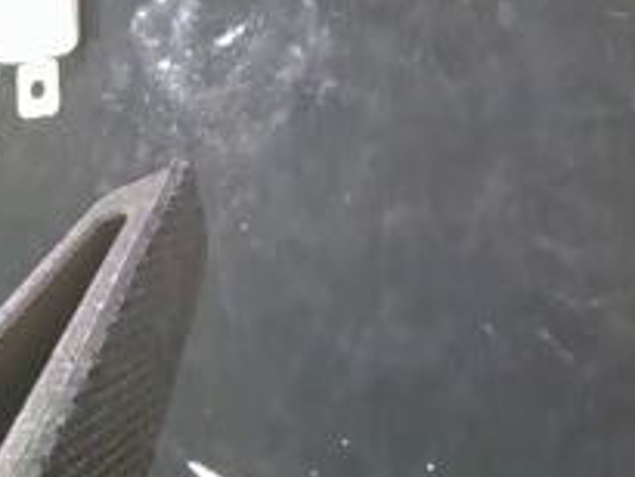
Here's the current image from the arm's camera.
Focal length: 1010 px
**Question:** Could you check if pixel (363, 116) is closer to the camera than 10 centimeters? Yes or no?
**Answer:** No

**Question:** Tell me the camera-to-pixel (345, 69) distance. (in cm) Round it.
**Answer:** 33 centimeters

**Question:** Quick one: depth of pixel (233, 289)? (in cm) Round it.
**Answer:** 34 centimeters

